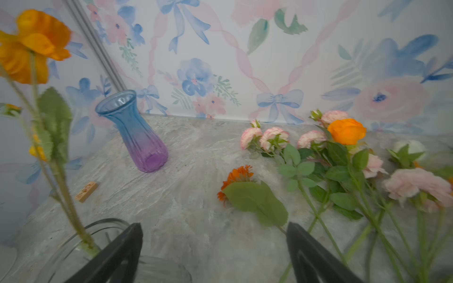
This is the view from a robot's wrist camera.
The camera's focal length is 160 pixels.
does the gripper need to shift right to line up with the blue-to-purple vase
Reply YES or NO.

NO.

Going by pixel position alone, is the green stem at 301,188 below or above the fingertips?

Above.

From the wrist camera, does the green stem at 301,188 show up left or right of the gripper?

Right.

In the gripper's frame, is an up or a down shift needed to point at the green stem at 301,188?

Down.

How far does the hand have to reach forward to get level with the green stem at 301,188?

Around 24 cm.

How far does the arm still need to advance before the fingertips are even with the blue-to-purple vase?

Around 35 cm.

